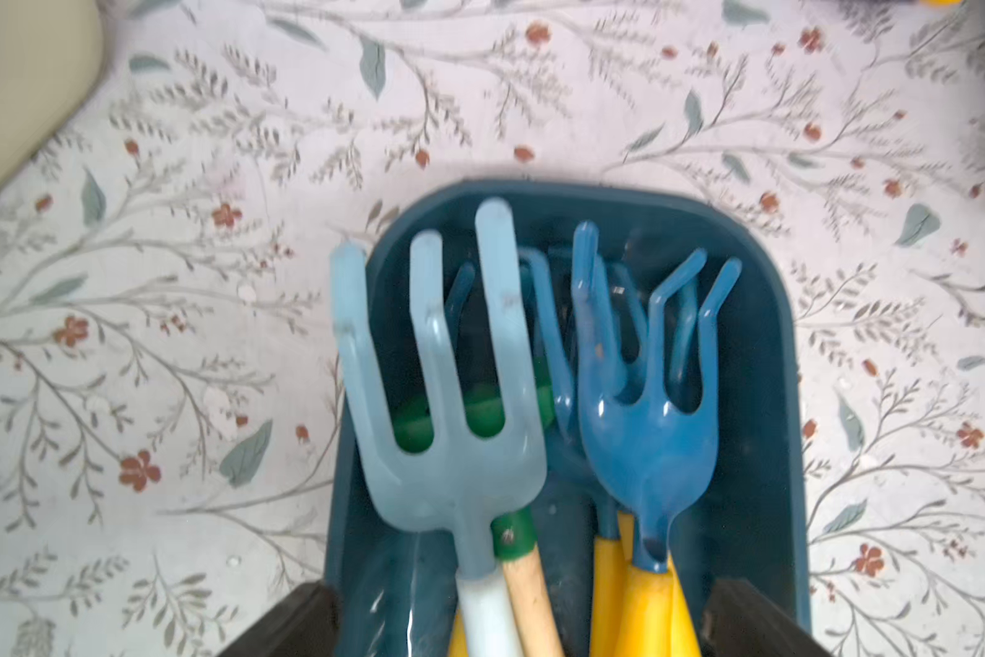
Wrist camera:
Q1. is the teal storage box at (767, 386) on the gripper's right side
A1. Yes.

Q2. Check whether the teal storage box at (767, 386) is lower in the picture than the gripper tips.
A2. No.

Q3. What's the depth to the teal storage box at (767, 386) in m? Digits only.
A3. 0.162

